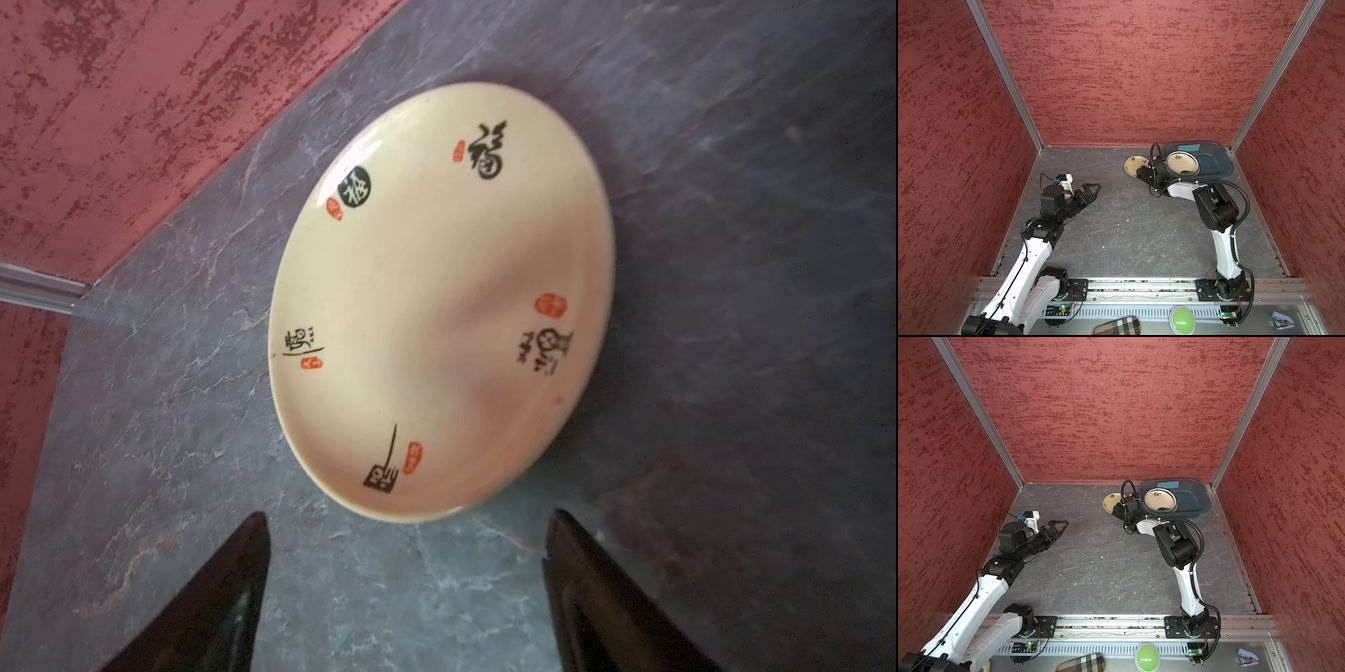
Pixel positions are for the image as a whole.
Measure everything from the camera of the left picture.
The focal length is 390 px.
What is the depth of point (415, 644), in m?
0.130
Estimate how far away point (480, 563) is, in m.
0.123
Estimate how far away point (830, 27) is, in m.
0.098
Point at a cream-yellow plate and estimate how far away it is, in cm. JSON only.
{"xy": [442, 302], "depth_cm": 15.1}
